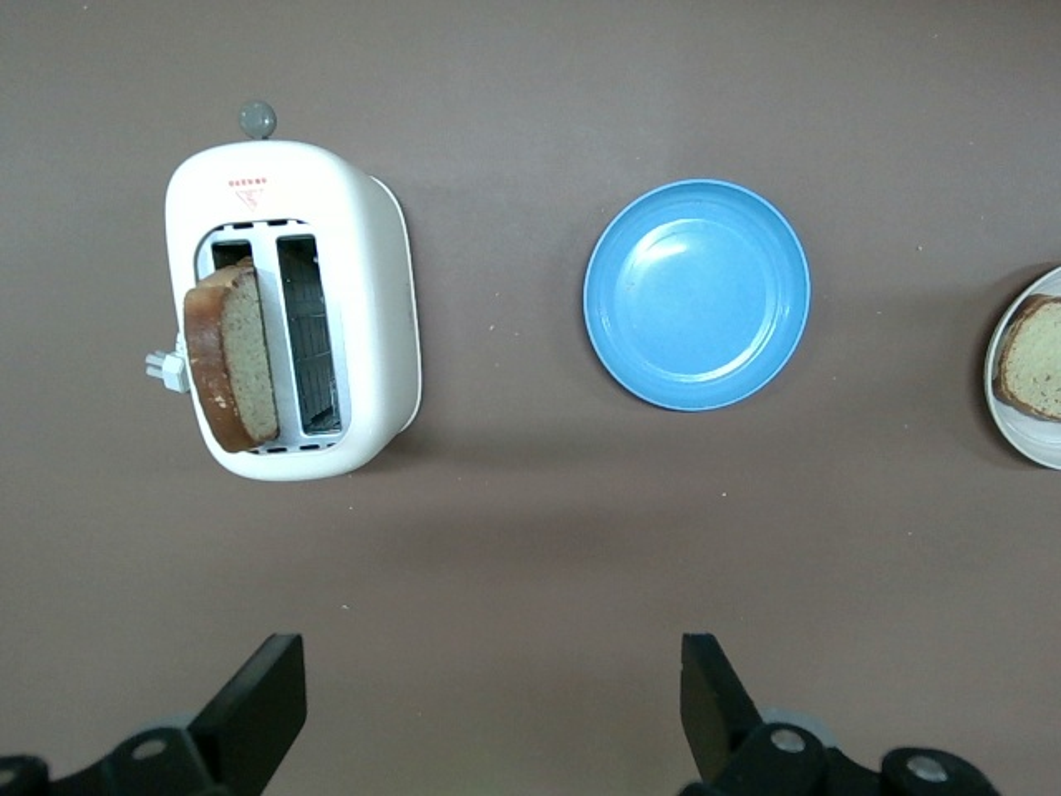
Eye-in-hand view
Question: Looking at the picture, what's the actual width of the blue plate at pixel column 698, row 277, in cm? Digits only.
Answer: 19.6

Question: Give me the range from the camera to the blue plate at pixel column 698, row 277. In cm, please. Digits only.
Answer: 56.9

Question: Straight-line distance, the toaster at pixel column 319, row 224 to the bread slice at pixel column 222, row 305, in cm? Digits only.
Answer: 8.7

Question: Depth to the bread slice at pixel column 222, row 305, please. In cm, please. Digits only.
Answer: 35.3

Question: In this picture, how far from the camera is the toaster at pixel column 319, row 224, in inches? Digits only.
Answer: 15.9

